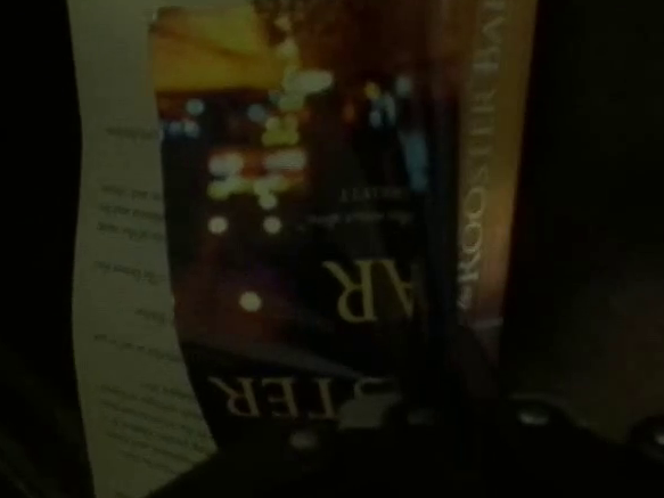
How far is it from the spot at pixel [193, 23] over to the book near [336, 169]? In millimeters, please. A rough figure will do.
Looks like 49 millimetres.
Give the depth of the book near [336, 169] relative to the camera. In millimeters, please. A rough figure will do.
It's about 176 millimetres away.
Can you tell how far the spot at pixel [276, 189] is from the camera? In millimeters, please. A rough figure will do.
184 millimetres or so.
